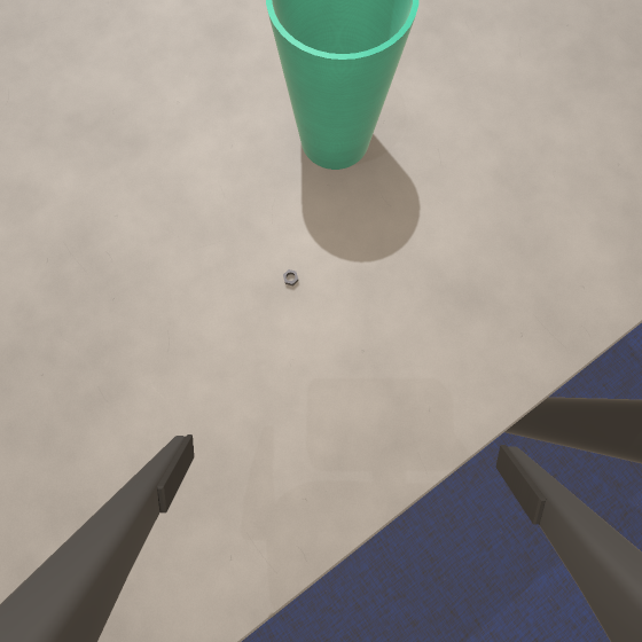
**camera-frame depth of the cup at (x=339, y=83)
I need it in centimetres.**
19.2

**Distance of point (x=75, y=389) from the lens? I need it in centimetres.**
25.5

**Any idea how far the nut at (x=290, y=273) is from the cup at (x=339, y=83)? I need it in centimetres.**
11.9

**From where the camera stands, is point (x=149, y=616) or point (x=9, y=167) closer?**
point (x=149, y=616)

